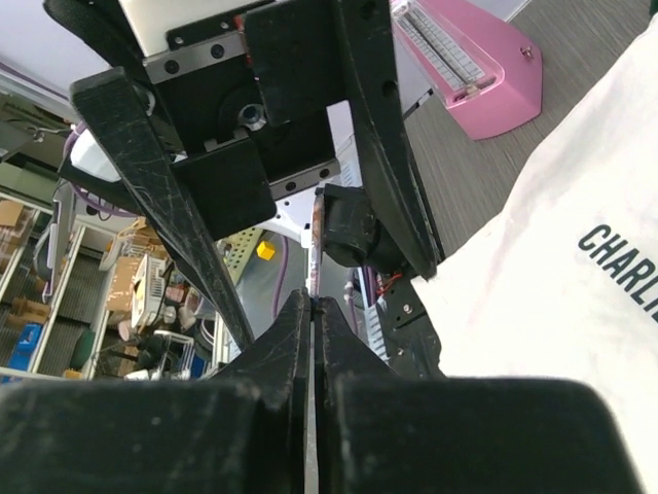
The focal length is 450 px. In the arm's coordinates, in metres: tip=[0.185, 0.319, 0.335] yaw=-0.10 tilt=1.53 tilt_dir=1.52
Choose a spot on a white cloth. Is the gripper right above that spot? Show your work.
White cloth: at (594, 292)
Spot straight below the gripper: (657, 443)
Gap right in the picture ≈ 0.000 m
Gap up in the picture ≈ 0.124 m
Picture right, in the arm's axes = (cos(yaw), sin(yaw)) = (cos(-0.10), sin(-0.10)) = (0.995, -0.100)
Picture up, in the arm's axes = (-sin(yaw), cos(yaw)) = (0.100, 0.995)
Move = gap right · picture right + gap up · picture up = 0.000 · (0.995, -0.100) + 0.124 · (0.100, 0.995) = (0.012, 0.123) m
Target = tip + move = (0.185, 0.319) + (0.012, 0.123) = (0.197, 0.442) m
Length of the move = √(0.012² + 0.123²) = 0.124 m
Lined up (within 0.02 m)? 0.124 ≥ 0.02, so no
